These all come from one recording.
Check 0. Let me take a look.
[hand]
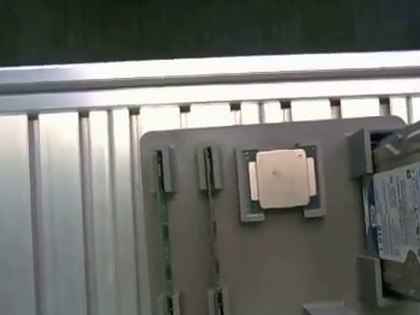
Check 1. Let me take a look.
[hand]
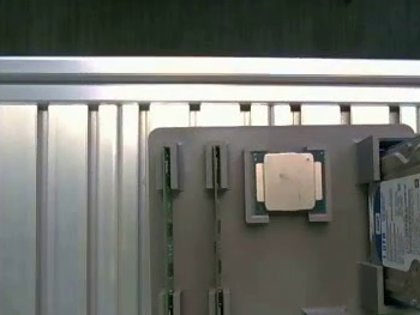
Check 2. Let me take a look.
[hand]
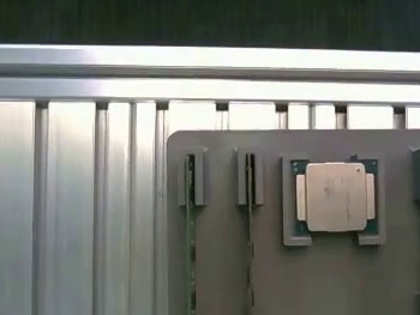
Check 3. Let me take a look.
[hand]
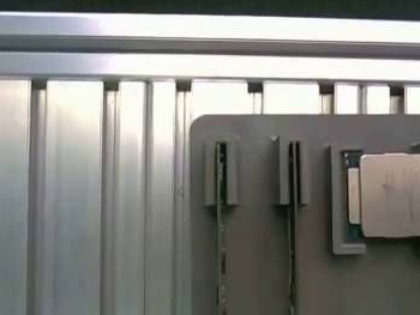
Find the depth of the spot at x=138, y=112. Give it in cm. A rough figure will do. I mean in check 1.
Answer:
38 centimeters.
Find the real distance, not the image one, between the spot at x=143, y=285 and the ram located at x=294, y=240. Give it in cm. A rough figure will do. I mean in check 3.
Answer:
9 centimeters.
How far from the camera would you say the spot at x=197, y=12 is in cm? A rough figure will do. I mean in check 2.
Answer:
121 centimeters.
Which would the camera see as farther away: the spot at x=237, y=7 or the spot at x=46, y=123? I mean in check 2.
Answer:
The spot at x=237, y=7.
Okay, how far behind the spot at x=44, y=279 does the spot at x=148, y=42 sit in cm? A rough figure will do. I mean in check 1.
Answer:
89 centimeters.
